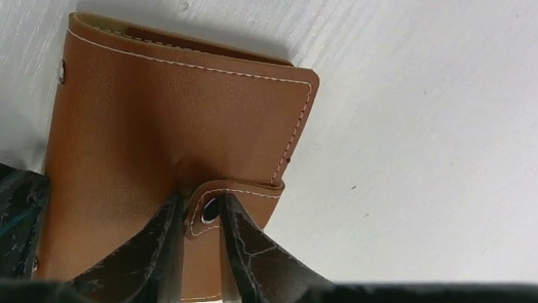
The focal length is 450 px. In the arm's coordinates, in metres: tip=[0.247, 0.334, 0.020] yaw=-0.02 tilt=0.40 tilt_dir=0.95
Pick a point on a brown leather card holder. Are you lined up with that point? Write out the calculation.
Brown leather card holder: pixel (182, 109)
Spot straight below the gripper: (198, 201)
Error right in the picture ~ -0.004 m
Error up in the picture ~ 0.033 m
Picture right, in the arm's axes = (cos(yaw), sin(yaw)) = (cos(-0.02), sin(-0.02)) = (1.000, -0.020)
Picture up, in the arm's axes = (-sin(yaw), cos(yaw)) = (0.020, 1.000)
Move = error right * picture right + error up * picture up = -0.004 * (1.000, -0.020) + 0.033 * (0.020, 1.000) = (-0.003, 0.033) m
New position = tip + move = (0.247, 0.334) + (-0.003, 0.033) = (0.244, 0.367) m
Length of the move = sqrt((-0.003)**2 + 0.033**2) = 0.033 m
Lined up (within 0.02 m)? 0.033 >= 0.02, so no
